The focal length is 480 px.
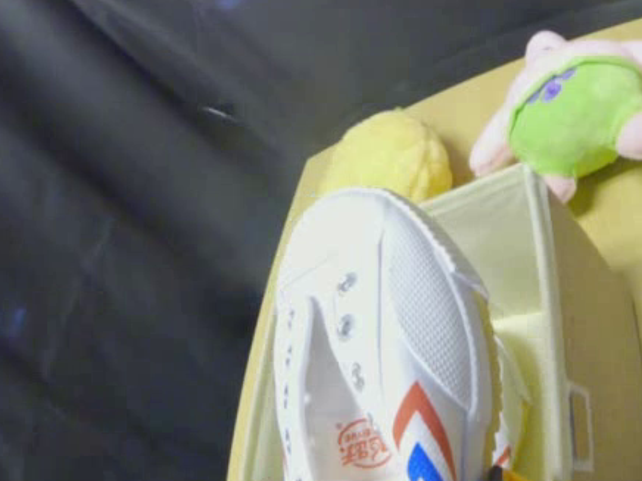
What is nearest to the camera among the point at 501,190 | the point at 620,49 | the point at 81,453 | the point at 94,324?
the point at 501,190

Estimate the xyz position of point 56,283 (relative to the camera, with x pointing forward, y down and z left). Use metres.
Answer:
(0.677, 0.057, 0.424)

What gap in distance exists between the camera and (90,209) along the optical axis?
0.755 meters

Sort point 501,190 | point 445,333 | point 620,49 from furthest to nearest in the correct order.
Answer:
point 620,49 → point 501,190 → point 445,333

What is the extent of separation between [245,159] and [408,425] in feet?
3.073

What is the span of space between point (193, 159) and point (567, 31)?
716mm

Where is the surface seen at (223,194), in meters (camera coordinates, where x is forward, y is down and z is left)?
(0.942, -0.104, 0.196)

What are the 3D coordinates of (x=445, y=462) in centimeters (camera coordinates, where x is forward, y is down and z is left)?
(10.1, 6.1, -2.7)

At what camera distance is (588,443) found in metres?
0.153

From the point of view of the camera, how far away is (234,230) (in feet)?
3.097

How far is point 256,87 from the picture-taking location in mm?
900

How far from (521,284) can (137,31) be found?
0.885 m

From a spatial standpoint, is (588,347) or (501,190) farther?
(501,190)

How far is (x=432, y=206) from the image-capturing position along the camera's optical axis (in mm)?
269

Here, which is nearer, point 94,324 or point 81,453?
point 81,453

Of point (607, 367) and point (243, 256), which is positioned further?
point (243, 256)

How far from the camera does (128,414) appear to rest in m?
0.685

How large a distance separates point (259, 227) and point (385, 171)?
0.529 metres

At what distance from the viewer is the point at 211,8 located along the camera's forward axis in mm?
777

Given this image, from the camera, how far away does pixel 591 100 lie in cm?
31.6

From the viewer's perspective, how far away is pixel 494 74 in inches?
24.04

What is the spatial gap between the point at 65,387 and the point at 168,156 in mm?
493

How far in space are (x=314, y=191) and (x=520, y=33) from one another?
46.8 centimetres
